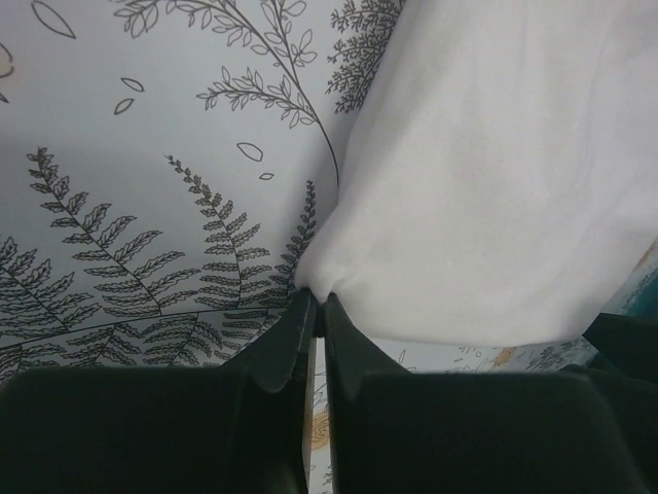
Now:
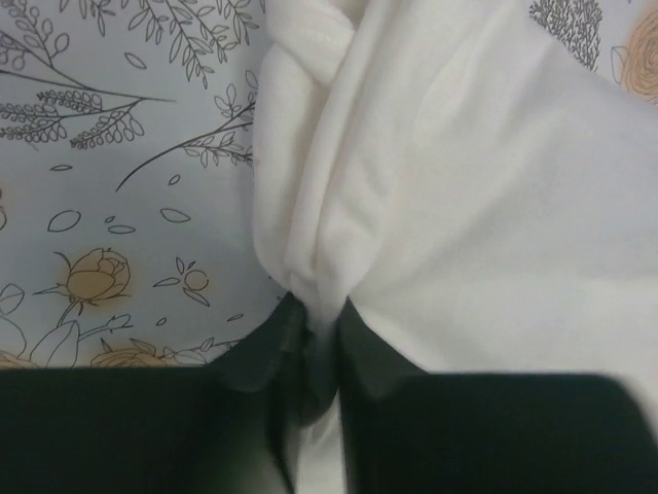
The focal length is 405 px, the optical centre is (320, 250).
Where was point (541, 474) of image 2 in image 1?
on the gripper
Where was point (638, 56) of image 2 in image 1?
out of view
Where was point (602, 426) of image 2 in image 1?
on the gripper
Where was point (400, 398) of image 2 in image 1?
on the gripper
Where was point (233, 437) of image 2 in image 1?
on the gripper
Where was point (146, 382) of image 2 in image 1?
on the gripper
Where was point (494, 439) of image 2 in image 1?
on the gripper
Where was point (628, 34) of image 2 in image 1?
out of view
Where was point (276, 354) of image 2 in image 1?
on the gripper
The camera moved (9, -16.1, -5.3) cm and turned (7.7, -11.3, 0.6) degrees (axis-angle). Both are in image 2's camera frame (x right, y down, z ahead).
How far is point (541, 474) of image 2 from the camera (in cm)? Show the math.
Match in image 1: it moves with the camera, so can't triangulate
Estimated depth ≈ 2.8 cm
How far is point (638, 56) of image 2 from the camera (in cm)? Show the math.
Match in image 1: out of view, so can't triangulate
Estimated depth ≈ 16.8 cm
